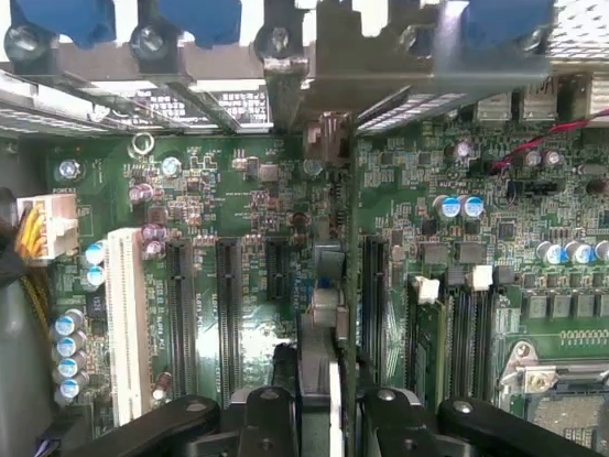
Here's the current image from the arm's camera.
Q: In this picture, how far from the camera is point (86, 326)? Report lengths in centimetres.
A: 18.2 centimetres.
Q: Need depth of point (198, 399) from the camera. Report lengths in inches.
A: 4.0 inches.
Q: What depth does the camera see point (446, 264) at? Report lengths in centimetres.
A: 18.7 centimetres.
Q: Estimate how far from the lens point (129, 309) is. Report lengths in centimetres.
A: 17.3 centimetres.
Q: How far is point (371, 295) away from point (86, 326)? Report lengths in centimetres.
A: 12.2 centimetres.
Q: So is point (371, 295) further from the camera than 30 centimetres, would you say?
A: No.
